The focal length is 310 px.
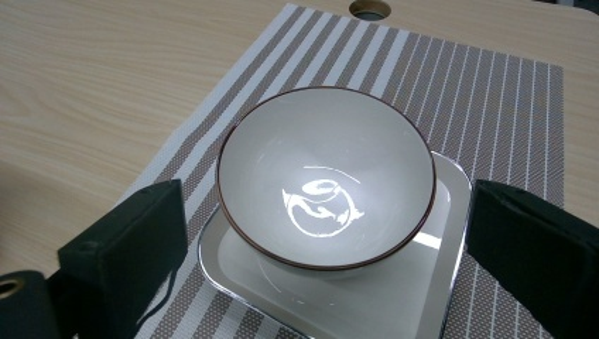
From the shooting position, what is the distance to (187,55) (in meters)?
0.326

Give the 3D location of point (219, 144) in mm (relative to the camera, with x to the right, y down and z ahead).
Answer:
(-67, -20, 259)

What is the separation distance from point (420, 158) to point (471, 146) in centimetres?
11.3

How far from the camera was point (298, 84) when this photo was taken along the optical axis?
29.8 cm

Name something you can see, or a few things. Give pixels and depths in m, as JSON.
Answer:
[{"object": "brown-rimmed bowl", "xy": [325, 185], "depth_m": 0.203}]

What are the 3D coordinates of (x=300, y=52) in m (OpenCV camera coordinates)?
(0.001, -0.123, 0.324)

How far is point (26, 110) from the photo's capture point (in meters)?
0.288

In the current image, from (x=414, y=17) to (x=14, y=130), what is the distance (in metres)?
0.423

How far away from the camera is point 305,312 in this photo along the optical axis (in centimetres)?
18.5

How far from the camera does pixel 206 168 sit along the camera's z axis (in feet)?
0.808

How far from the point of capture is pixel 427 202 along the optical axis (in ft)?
0.495

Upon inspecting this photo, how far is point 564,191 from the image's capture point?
22.7 cm

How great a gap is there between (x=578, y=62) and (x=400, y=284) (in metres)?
0.303

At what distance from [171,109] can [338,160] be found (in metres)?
0.173

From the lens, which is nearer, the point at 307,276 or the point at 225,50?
the point at 307,276

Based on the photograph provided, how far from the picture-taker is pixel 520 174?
236 mm

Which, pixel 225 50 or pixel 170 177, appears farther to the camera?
pixel 225 50
